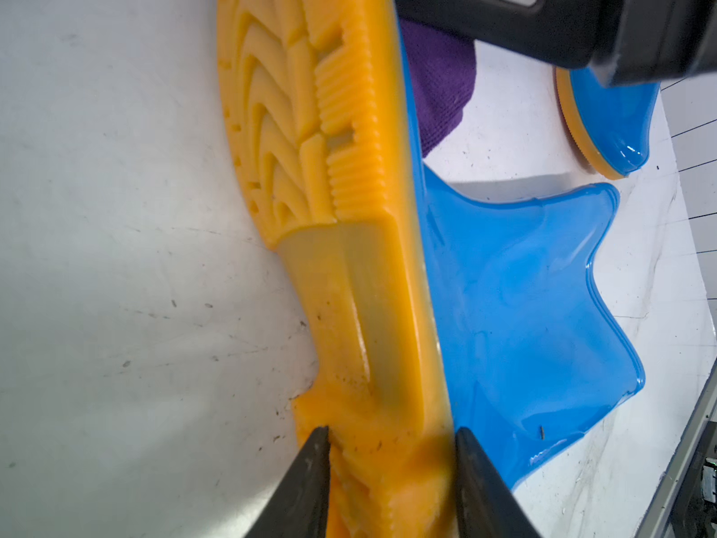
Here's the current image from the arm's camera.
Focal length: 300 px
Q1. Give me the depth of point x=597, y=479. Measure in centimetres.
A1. 22.6 centimetres

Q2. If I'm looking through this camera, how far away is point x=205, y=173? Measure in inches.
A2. 4.5 inches

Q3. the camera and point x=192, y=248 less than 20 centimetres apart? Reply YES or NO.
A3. YES

